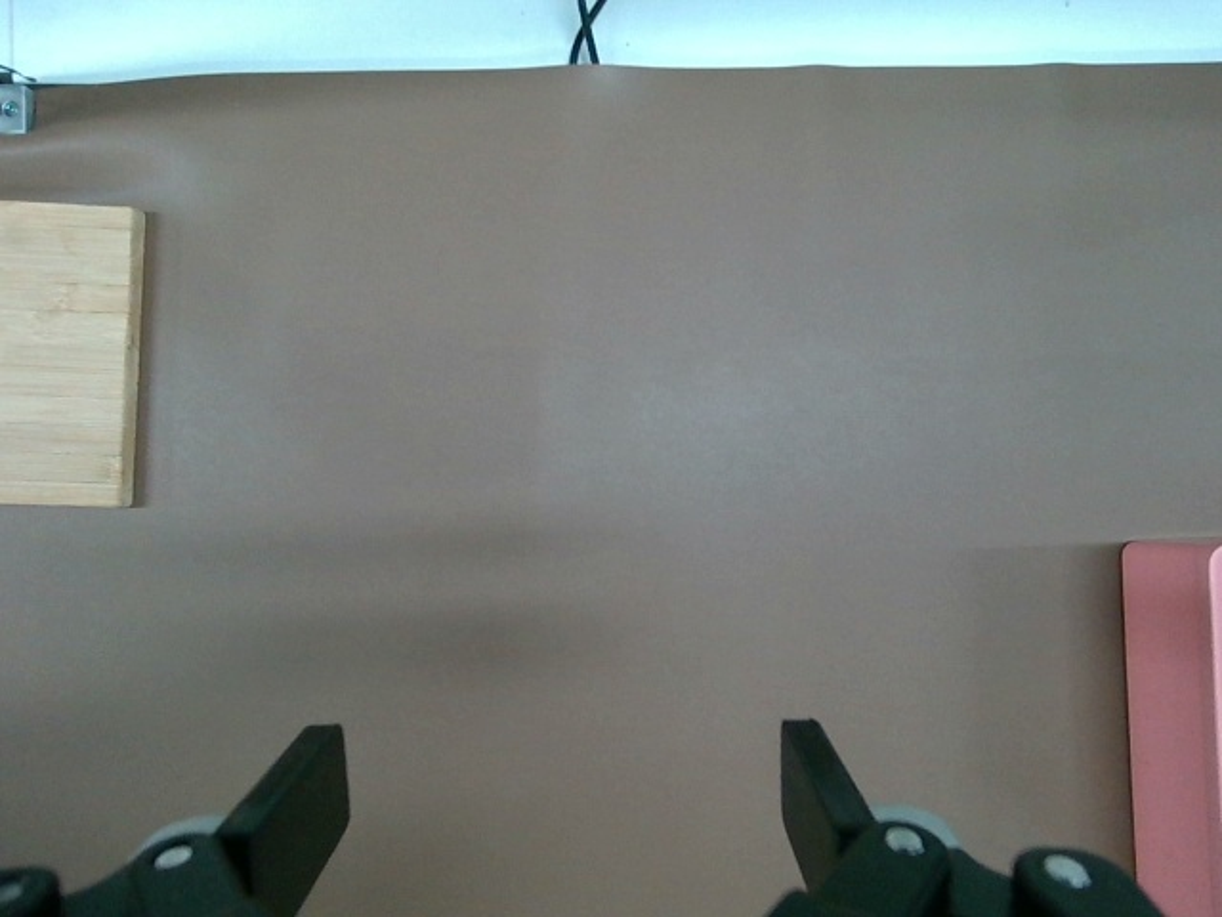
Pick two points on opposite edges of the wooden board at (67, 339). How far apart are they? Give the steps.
Physical size ≈ 23.5 cm
Opposite edges: (62, 503), (72, 205)
Size in the image = sqrt((72 - 62)^2 + (503 - 205)^2) = 298 px
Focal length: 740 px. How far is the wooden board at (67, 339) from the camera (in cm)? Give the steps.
Distance from the camera = focal length * physical size / size in the image = 740 * 23.5 / 298 = 58.4 cm
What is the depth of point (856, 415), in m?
0.593
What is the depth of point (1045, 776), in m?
0.587
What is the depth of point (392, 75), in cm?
59.7
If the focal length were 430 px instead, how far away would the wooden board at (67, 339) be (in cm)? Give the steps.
Distance from the camera = focal length * physical size / size in the image = 430 * 23.5 / 298 = 33.9 cm
